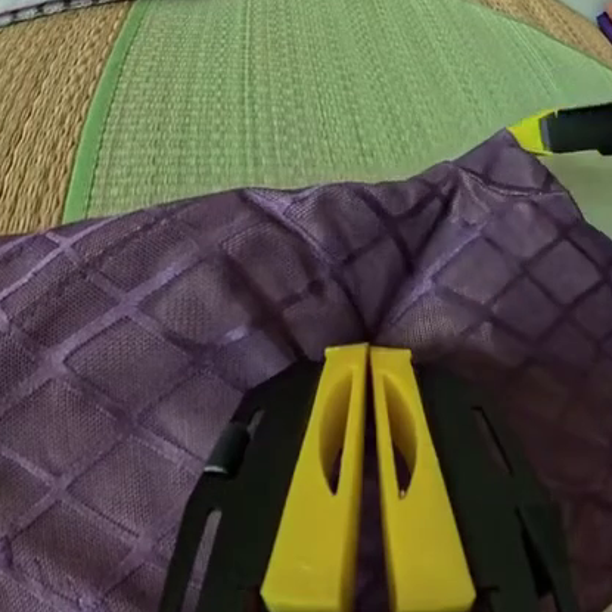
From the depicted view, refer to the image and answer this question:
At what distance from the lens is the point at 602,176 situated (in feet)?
1.576

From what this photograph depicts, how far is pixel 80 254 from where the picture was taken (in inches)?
8.08

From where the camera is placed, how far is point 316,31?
0.456m

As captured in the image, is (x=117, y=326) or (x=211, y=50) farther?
(x=211, y=50)

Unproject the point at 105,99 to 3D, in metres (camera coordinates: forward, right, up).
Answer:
(0.332, -0.182, 0.186)

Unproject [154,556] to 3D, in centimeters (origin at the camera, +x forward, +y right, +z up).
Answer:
(16.1, -7.3, -10.9)

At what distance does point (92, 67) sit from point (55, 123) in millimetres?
86

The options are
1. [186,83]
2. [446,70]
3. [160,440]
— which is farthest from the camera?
[446,70]

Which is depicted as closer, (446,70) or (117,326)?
(117,326)

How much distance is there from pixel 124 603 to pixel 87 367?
113 mm

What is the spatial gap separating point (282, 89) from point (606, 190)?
439 millimetres

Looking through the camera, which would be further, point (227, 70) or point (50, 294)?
point (227, 70)

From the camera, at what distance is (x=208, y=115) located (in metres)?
0.346

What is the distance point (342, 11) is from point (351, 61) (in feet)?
0.454

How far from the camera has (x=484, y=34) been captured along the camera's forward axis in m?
0.583

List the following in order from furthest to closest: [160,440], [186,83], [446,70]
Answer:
1. [446,70]
2. [186,83]
3. [160,440]

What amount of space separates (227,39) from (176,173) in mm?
214

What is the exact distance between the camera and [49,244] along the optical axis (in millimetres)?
206

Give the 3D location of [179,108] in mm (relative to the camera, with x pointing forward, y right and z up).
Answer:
(344, -114, 174)

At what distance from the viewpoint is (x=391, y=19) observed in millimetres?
520

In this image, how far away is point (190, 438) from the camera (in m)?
0.196

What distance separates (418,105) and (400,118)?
4.4 cm

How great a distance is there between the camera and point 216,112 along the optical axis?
0.349m
